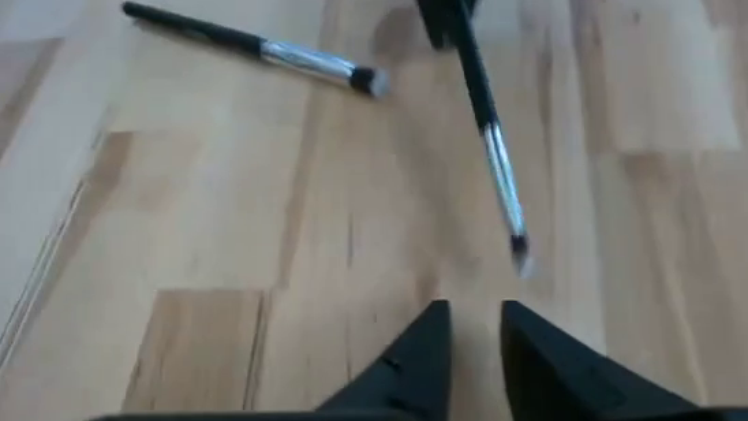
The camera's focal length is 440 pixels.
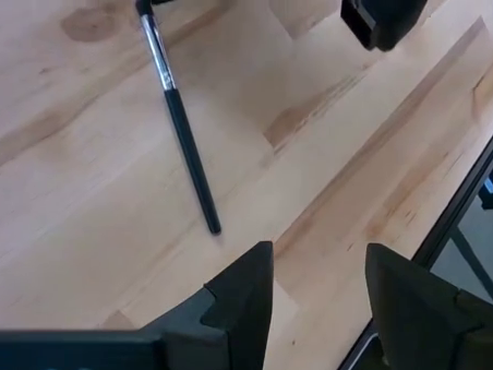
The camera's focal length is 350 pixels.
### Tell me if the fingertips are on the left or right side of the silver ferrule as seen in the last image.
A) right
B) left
A)

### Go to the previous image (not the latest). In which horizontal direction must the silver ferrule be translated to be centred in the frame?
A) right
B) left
B)

